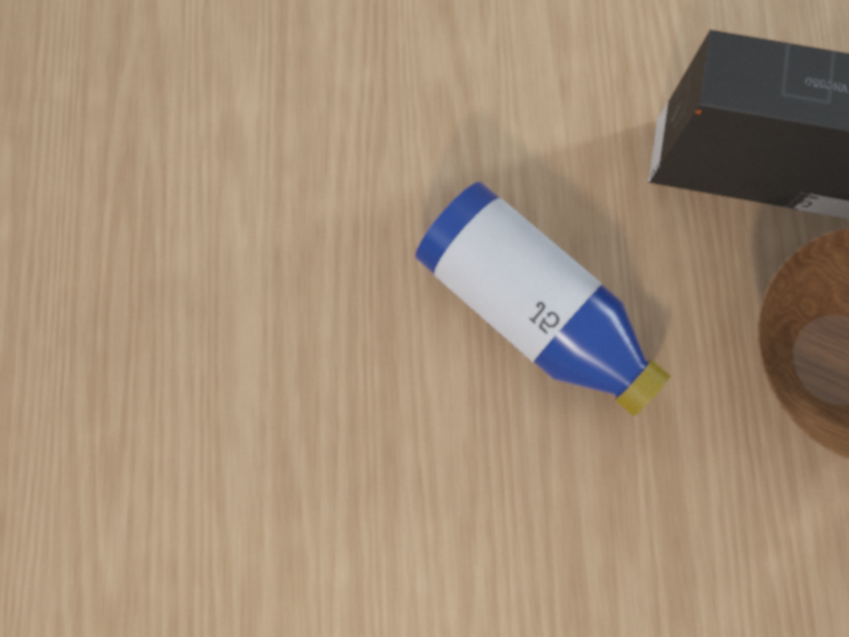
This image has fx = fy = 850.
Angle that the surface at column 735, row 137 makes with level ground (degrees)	90
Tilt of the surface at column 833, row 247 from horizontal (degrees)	57
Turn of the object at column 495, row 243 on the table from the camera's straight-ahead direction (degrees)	47
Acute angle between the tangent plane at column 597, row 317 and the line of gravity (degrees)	79
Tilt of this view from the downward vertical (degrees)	13
